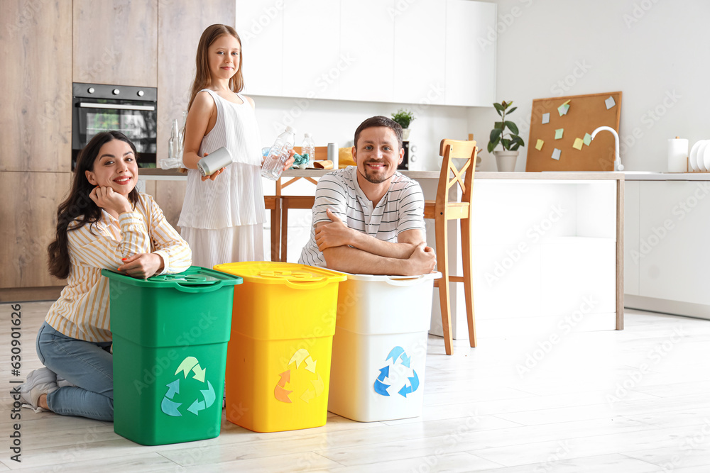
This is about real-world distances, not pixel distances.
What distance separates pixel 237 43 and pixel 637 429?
1.81m

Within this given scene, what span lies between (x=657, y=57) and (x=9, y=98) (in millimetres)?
4128

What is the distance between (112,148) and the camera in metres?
2.23

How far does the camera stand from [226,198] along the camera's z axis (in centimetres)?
251

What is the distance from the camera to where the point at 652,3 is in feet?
16.5

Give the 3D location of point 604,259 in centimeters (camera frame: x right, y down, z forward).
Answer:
(137, 12, 412)

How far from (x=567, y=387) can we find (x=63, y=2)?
370cm

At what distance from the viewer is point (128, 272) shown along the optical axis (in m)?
2.02

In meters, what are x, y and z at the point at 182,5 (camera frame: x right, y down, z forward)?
(-1.12, -1.51, 4.90)

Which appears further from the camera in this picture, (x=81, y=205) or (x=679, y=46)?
(x=679, y=46)

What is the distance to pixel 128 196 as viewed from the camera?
2.31m

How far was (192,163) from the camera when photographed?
8.20ft

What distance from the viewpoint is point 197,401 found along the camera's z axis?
2045 mm

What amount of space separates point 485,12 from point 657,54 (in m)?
1.81

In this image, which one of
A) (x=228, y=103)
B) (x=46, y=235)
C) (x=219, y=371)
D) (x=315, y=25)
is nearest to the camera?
(x=219, y=371)

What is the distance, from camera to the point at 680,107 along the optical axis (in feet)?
15.8

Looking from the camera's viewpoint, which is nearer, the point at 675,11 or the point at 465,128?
the point at 675,11

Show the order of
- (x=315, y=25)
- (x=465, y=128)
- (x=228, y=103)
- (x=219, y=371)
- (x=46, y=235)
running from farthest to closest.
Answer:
(x=465, y=128) > (x=315, y=25) > (x=46, y=235) > (x=228, y=103) > (x=219, y=371)

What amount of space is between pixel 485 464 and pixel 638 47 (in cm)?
403

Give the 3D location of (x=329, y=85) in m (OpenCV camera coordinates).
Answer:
(-0.20, -1.19, 5.89)

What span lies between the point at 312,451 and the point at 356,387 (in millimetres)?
337

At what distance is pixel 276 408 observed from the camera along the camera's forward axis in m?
2.17
